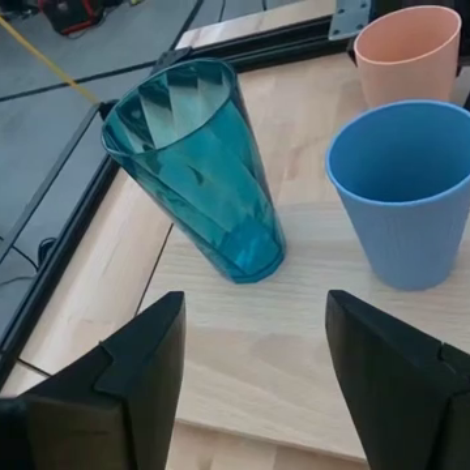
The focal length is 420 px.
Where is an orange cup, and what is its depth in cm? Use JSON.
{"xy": [407, 41], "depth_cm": 37.1}
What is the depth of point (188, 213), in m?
0.269
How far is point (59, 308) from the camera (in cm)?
47.6
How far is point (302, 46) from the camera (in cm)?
59.2
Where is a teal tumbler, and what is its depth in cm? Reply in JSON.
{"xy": [229, 216], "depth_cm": 27.9}
